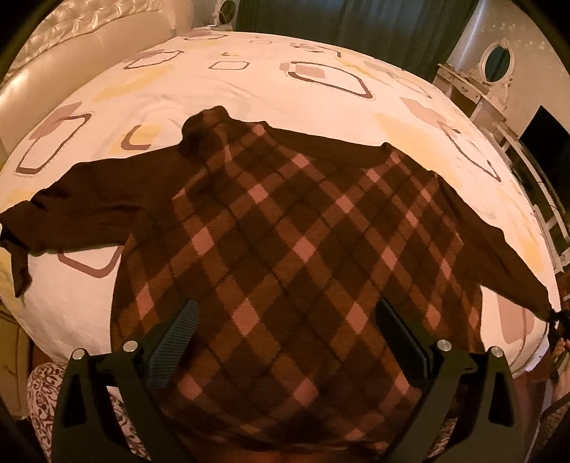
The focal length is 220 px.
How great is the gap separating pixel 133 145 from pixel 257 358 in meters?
0.319

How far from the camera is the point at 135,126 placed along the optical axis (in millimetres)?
264

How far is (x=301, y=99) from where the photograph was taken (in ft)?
1.170

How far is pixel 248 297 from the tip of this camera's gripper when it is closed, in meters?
0.038

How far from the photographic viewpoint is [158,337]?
0.070m

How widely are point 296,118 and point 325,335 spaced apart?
31.2 centimetres

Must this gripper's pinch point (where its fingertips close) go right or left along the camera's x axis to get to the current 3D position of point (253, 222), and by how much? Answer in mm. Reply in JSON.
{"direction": "left", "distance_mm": 29}

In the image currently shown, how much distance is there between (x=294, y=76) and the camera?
1.420 feet

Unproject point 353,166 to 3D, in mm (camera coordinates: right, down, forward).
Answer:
(85, -93, 257)

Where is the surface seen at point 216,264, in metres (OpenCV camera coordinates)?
(-0.055, 0.020, 0.163)

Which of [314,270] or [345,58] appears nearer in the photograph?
[314,270]

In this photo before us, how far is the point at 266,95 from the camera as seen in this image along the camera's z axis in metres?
0.346

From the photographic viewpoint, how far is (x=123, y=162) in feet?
0.658

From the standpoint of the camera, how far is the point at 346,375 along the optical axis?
0.445 feet

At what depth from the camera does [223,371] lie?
0.414 feet

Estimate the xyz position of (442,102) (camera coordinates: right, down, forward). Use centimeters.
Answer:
(78.4, -69.0, 72.1)

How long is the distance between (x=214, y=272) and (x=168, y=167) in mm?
142

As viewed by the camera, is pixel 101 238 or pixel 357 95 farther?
pixel 357 95

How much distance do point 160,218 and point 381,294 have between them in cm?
20.6

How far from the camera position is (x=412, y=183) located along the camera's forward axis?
26.6 centimetres

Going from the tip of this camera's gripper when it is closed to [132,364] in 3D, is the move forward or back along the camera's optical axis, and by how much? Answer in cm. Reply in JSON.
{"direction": "back", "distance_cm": 8.0}

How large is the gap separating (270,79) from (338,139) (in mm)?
261

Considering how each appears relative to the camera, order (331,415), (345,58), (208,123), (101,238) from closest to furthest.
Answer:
(331,415), (101,238), (208,123), (345,58)

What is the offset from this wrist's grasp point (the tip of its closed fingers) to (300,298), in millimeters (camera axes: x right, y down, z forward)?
(10, 10, 31)

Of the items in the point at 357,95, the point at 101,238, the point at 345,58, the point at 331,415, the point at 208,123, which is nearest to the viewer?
the point at 331,415

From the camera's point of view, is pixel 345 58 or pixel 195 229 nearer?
pixel 195 229

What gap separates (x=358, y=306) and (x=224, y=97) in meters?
0.395
